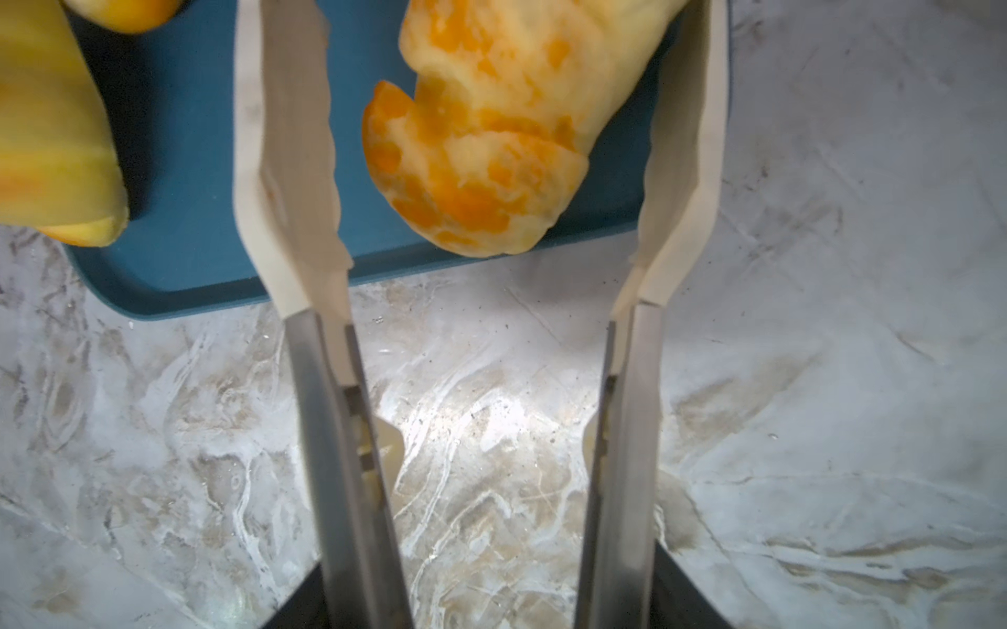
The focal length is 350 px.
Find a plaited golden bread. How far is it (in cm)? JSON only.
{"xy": [529, 71], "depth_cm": 8.4}
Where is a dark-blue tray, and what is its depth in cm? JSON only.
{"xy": [176, 267], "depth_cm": 16.1}
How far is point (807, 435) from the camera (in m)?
0.138
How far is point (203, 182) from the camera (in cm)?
14.8
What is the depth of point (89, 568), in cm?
22.8
